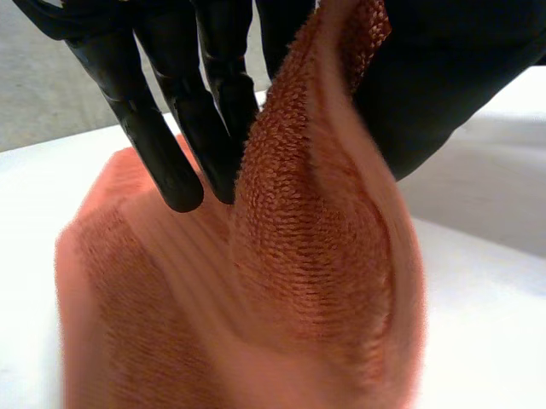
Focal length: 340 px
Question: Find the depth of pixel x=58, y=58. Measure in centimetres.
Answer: About 51.9 cm.

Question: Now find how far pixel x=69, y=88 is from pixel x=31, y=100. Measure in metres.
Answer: About 0.058 m.

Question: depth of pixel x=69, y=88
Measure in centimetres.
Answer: About 53.9 cm.

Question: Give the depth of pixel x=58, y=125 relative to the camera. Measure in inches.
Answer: About 21.4 in.

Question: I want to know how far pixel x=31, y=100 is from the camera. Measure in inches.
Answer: About 20.2 in.

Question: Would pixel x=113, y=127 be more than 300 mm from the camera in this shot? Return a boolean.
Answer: True

